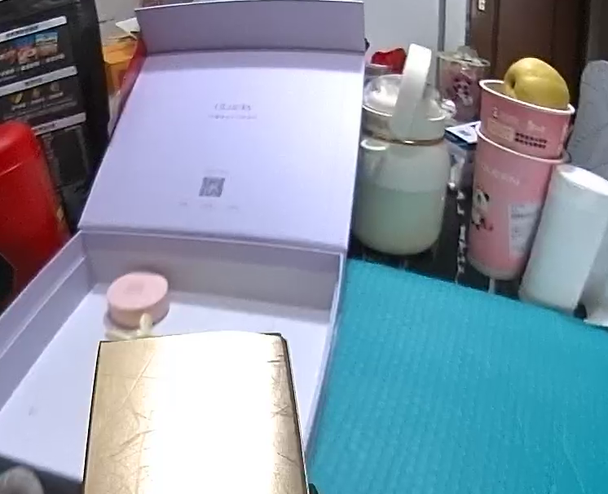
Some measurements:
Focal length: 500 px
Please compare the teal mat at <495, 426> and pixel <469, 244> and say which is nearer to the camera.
the teal mat at <495, 426>
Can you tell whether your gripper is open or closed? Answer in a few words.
No, it can't be told.
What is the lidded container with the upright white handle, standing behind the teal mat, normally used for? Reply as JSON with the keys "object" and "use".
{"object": "kettle or jug", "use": "holding and pouring liquids"}
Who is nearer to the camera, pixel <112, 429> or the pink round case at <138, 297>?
pixel <112, 429>
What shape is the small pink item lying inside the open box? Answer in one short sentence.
It is round, like a short, thick disc.
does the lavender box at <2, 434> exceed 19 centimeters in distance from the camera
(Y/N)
Y
